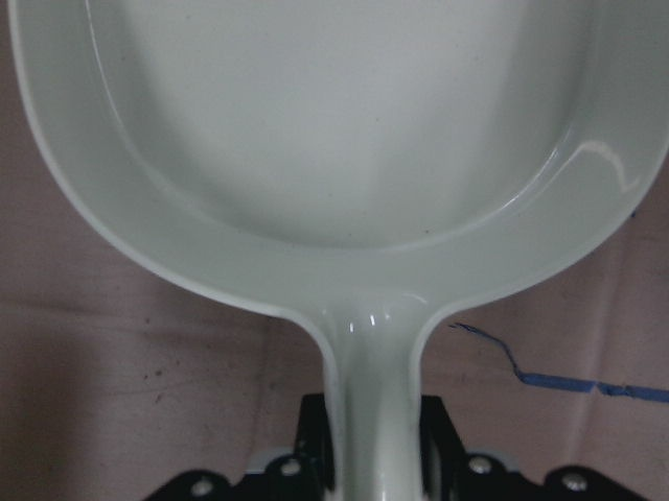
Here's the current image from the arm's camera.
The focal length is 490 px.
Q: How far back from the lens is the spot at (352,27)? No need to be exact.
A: Around 0.21 meters.
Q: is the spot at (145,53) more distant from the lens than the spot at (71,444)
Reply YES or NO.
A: NO.
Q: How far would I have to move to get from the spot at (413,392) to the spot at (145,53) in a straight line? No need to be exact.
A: 0.17 meters or so.
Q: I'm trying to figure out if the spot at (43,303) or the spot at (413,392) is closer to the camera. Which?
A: The spot at (413,392).
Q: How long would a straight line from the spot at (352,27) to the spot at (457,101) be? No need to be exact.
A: It comes to 0.06 meters.
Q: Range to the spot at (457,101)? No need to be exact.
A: 0.21 meters or so.
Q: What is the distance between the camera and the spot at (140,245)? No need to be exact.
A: I'd say 0.16 meters.
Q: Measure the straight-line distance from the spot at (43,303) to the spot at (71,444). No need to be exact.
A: approx 0.11 meters
